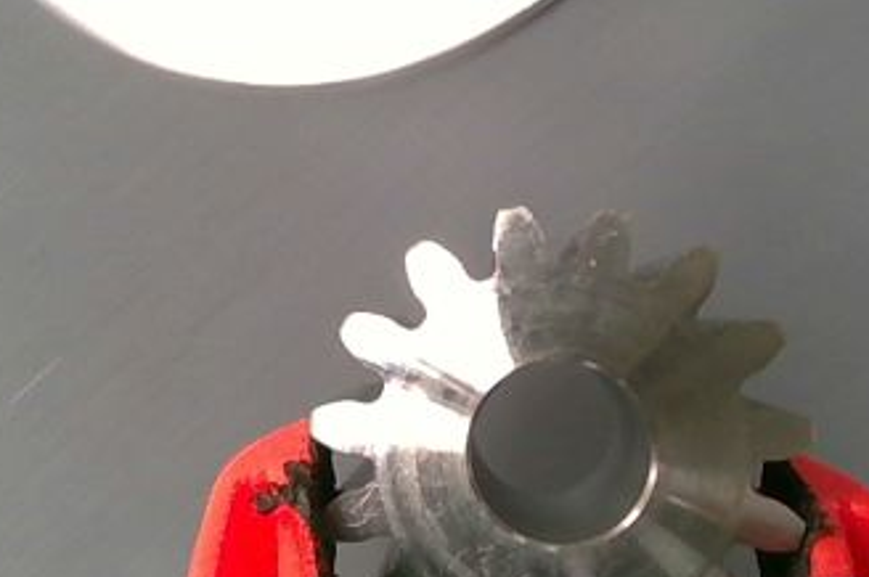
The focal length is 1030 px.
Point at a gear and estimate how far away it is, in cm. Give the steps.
Location: (570, 567)
Edges: (337, 496), (794, 415)
Size in the image = √((794 − 337)² + (496 − 415)²) = 464 px
True size ≈ 3.8 cm
Depth = focal length × true size / size in the image = 1030 × 3.8 / 464 = 8.4 cm
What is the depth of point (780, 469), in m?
0.087
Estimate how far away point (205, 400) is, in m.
0.168
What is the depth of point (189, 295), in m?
0.171
